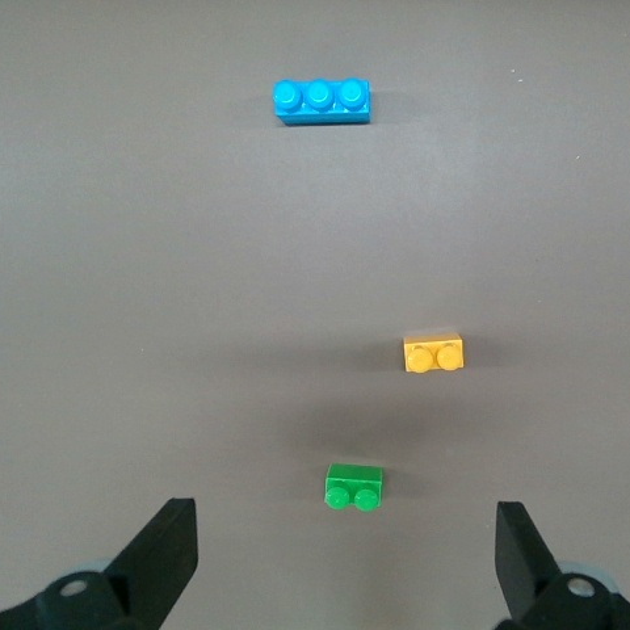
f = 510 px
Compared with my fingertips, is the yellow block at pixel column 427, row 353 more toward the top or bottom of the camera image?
top
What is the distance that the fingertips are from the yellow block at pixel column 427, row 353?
37.9 cm
